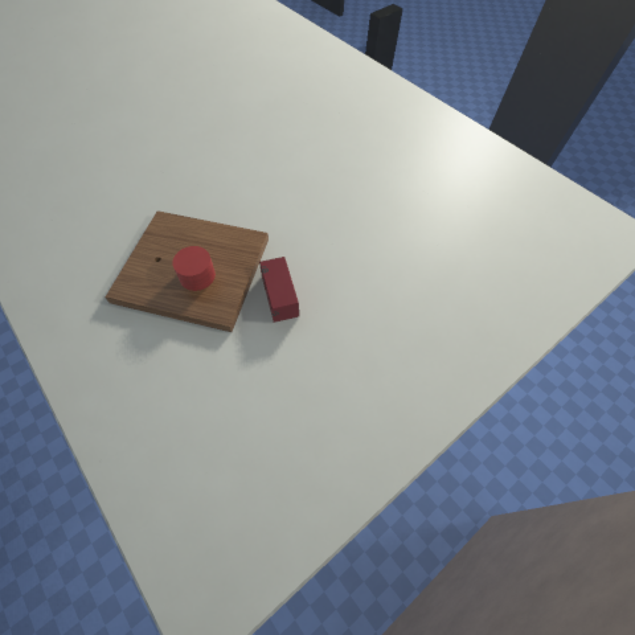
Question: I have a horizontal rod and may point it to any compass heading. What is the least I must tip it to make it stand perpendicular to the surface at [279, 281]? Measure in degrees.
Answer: 90

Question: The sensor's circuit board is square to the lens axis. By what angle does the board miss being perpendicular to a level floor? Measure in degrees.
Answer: 60

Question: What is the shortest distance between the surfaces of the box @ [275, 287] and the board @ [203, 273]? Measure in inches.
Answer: 0.3

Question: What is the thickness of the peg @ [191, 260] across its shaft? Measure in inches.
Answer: 1.3

